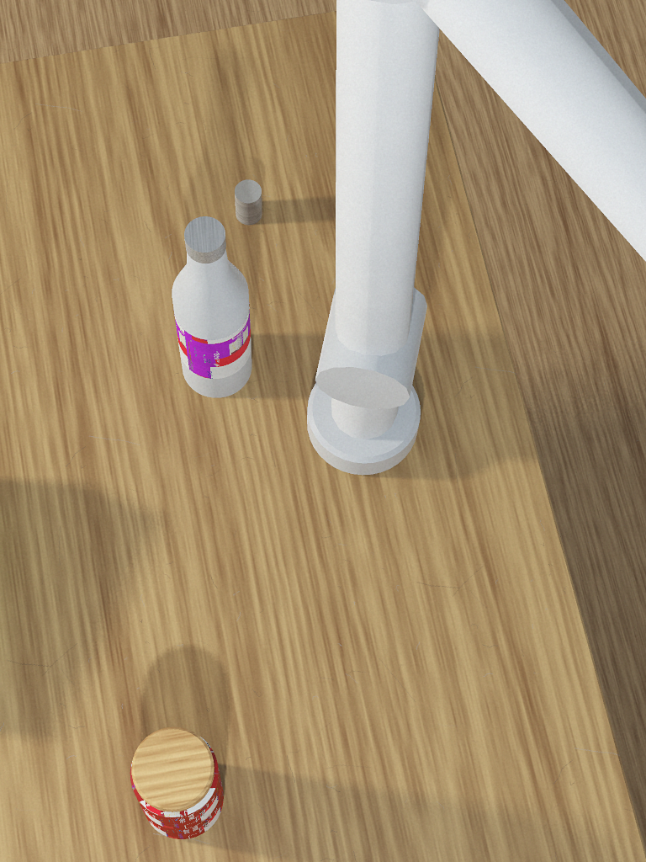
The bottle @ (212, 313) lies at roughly 1.3 m from the camera.
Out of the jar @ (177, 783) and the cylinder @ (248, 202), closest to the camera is the jar.
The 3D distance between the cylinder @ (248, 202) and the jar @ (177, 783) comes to 0.5 m.
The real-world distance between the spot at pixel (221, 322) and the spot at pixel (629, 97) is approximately 0.5 m.
